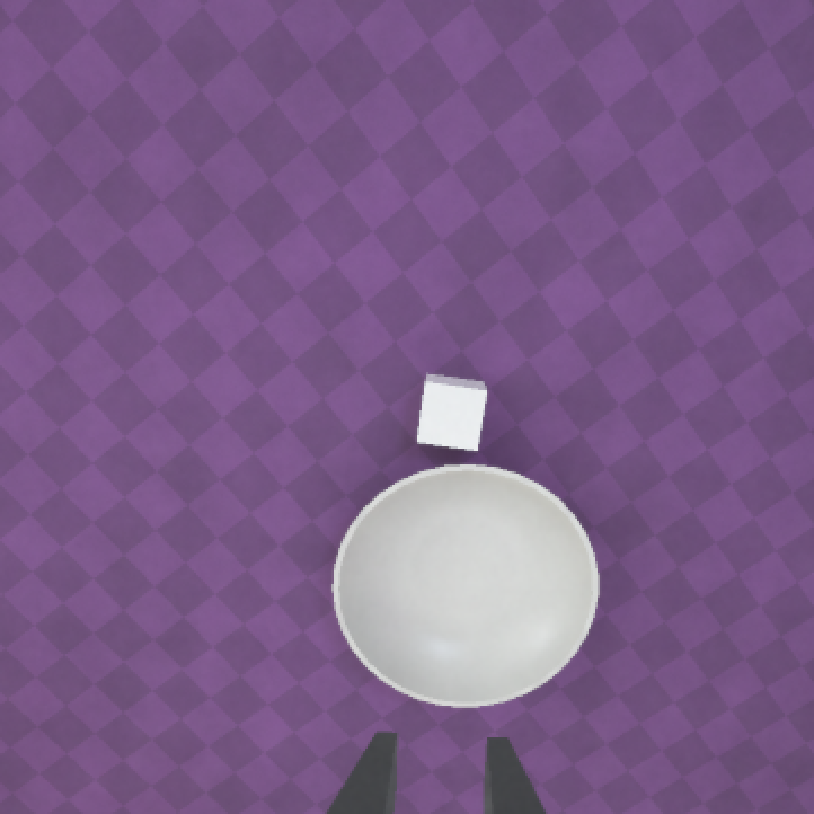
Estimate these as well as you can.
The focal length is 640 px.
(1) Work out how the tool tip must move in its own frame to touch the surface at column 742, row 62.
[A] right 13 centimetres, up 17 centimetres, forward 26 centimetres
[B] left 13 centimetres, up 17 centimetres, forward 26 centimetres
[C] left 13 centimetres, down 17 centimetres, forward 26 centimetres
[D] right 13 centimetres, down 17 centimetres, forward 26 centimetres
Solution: A
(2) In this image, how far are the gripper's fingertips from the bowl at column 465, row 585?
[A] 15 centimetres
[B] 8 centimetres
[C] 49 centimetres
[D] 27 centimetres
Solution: D
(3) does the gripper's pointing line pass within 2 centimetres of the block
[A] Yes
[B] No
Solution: A
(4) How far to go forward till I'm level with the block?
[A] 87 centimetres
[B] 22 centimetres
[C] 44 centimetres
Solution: B
